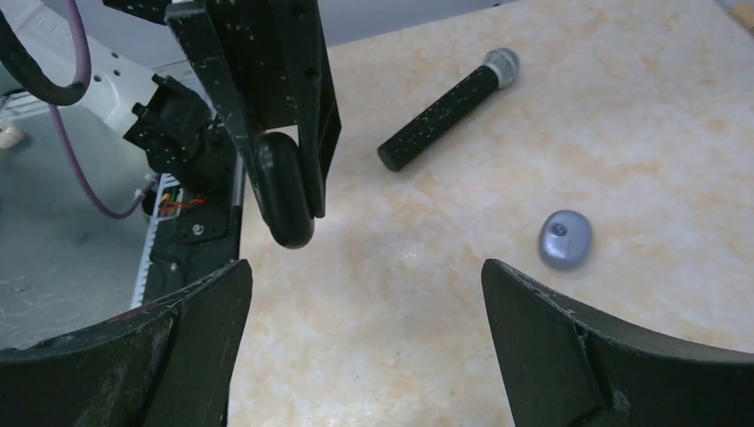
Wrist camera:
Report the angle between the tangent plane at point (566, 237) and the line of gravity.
84°
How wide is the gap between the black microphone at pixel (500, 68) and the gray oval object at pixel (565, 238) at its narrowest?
17 centimeters
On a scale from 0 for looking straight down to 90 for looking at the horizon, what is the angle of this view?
33°
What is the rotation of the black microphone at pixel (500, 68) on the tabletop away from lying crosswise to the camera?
38°
